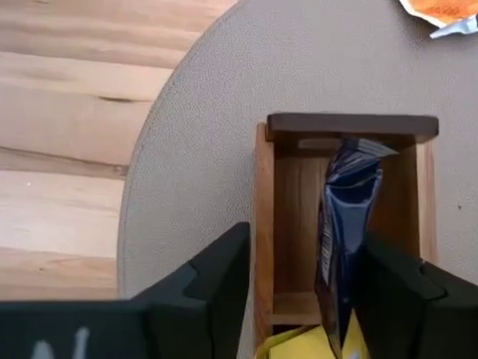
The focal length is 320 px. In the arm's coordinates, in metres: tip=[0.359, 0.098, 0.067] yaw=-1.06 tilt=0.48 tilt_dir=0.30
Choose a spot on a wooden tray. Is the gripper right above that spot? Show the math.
Wooden tray: at (264, 208)
Going straight down, the gripper lands at: (273, 232)
Gap right in the picture ≈ -0.009 m
Gap up in the picture ≈ 0.011 m
Picture right, in the arm's axes = (cos(yaw), sin(yaw)) = (cos(-1.06), sin(-1.06)) = (0.489, -0.872)
Picture up, in the arm's axes = (-sin(yaw), cos(yaw)) = (0.872, 0.489)
Move = gap right × picture right + gap up × picture up = -0.009 × (0.489, -0.872) + 0.011 × (0.872, 0.489) = (0.005, 0.013) m
New position = tip + move = (0.359, 0.098) + (0.005, 0.013) = (0.364, 0.111) m
Length of the move = √(0.005² + 0.013²) = 0.014 m
Lined up (within 0.02 m)? 0.014 < 0.02, so yes
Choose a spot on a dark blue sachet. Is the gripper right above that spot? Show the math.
Dark blue sachet: at (346, 234)
Going straight down, the gripper lands at: (273, 232)
Gap right in the picture ≈ 0.006 m
Gap up in the picture ≈ 0.002 m
Picture right, in the arm's axes = (cos(yaw), sin(yaw)) = (cos(-1.06), sin(-1.06)) = (0.489, -0.872)
Picture up, in the arm's axes = (-sin(yaw), cos(yaw)) = (0.872, 0.489)
Move = gap right × picture right + gap up × picture up = 0.006 × (0.489, -0.872) + 0.002 × (0.872, 0.489) = (0.005, -0.004) m
New position = tip + move = (0.359, 0.098) + (0.005, -0.004) = (0.364, 0.094) m
Length of the move = √(0.005² + (-0.004)²) = 0.006 m
Lined up (within 0.02 m)? 0.006 < 0.02, so yes
